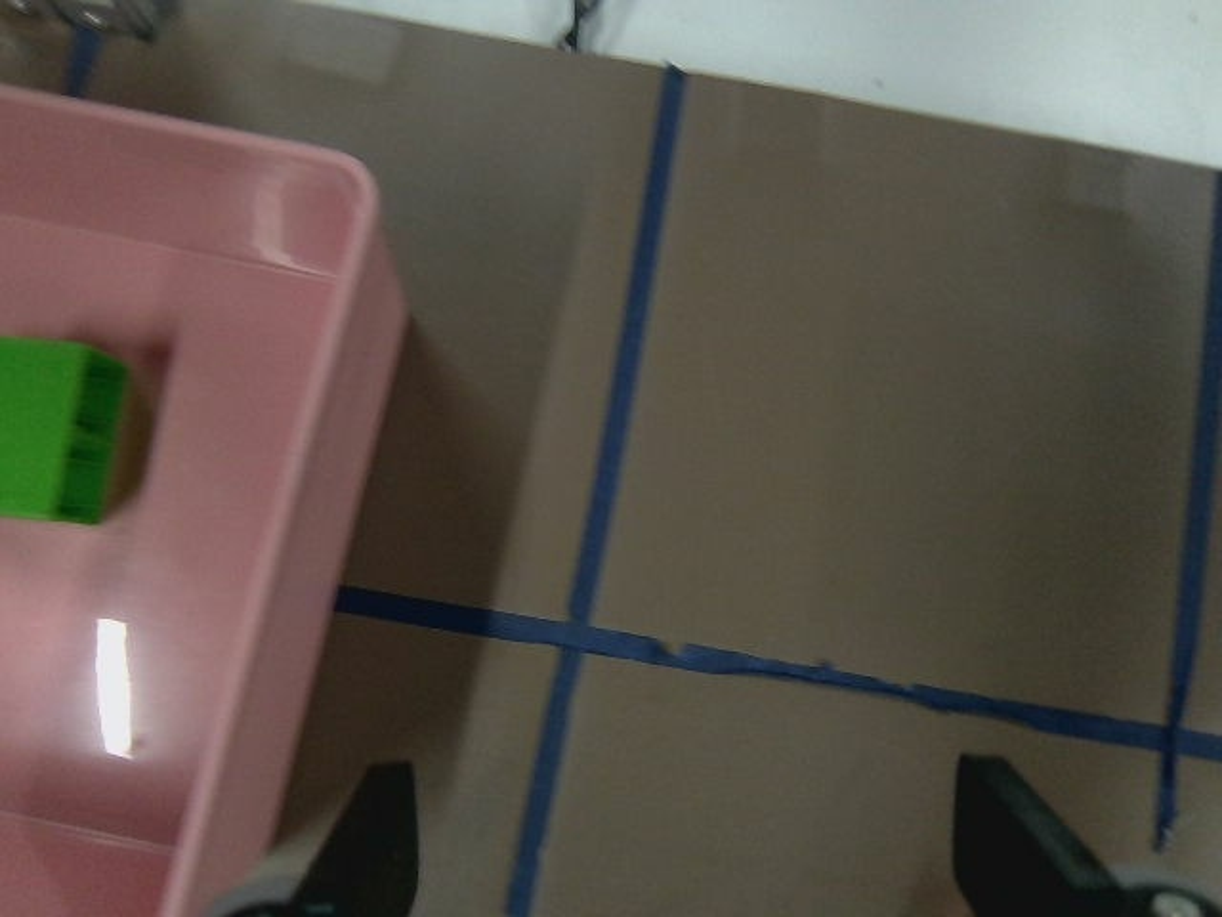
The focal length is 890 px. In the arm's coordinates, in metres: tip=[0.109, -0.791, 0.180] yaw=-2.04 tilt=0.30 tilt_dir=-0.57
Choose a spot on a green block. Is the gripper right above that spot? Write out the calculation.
Green block: at (62, 390)
Going straight down, the gripper lands at: (636, 700)
Offset right in the image ≈ -0.201 m
Offset up in the image ≈ 0.112 m
Image right, in the arm's axes = (cos(yaw), sin(yaw)) = (cos(-2.04), sin(-2.04)) = (-0.452, -0.892)
Image up, in the arm's axes = (-sin(yaw), cos(yaw)) = (0.892, -0.452)
Move = offset right * image right + offset up * image up = -0.201 * (-0.452, -0.892) + 0.112 * (0.892, -0.452) = (0.191, 0.129) m
New position = tip + move = (0.109, -0.791) + (0.191, 0.129) = (0.300, -0.662) m
Length of the move = sqrt(0.191^2 + 0.129^2) = 0.230 m
Lined up (within 0.02 m)? 0.230 >= 0.02, so no
